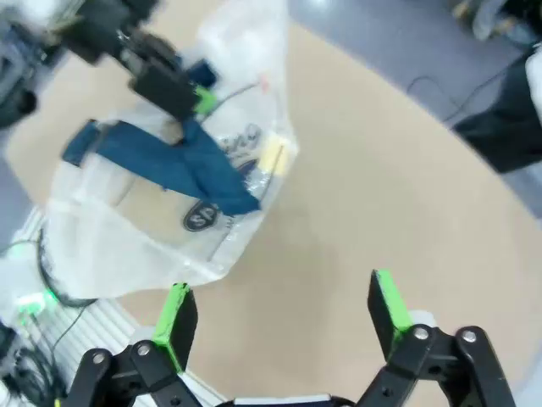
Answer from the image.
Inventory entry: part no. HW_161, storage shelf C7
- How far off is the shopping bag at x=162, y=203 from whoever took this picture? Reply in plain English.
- The shopping bag at x=162, y=203 appears at a camera distance of 0.48 m.
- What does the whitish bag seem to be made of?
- Thin, translucent plastic
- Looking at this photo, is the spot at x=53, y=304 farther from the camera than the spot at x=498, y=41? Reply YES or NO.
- NO.
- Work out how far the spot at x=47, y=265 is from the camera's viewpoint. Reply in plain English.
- The camera is separated from the spot at x=47, y=265 by 0.58 m.
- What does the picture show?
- A robot gripper is over a light tan table, where another robot arm is near a whitish bag with a dark blue strip of material on it.
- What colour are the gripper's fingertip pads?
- Bright green
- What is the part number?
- The part number is HW_161.
